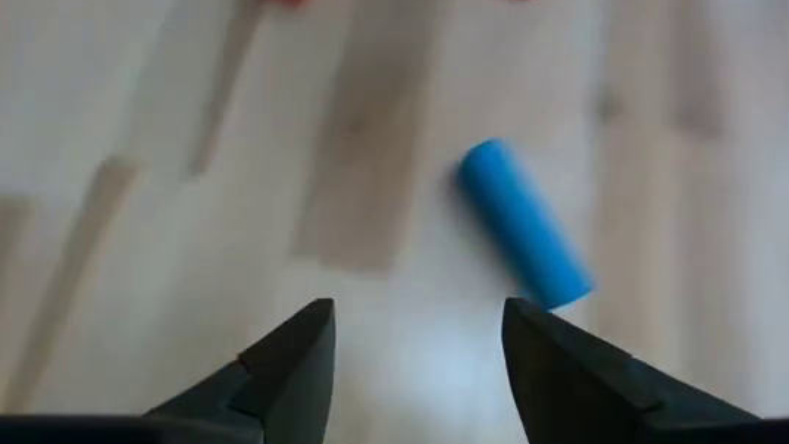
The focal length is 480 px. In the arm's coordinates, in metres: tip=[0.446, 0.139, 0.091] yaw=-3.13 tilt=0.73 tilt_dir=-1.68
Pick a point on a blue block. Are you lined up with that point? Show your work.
Blue block: pixel (522, 241)
Going straight down, the gripper lands at: (373, 366)
Gap right in the image ~ 0.060 m
Gap up in the image ~ 0.050 m
Image right, in the arm's axes = (cos(yaw), sin(yaw)) = (cos(-3.13), sin(-3.13)) = (-1.000, -0.012)
Image up, in the arm's axes = (-sin(yaw), cos(yaw)) = (0.012, -1.000)
Move = gap right * image right + gap up * image up = 0.060 * (-1.000, -0.012) + 0.050 * (0.012, -1.000) = (-0.059, -0.051) m
Target = tip + move = (0.446, 0.139) + (-0.059, -0.051) = (0.387, 0.088) m
Length of the move = sqrt((-0.059)**2 + (-0.051)**2) = 0.078 m
Lined up (within 0.02 m)? 0.078 >= 0.02, so no
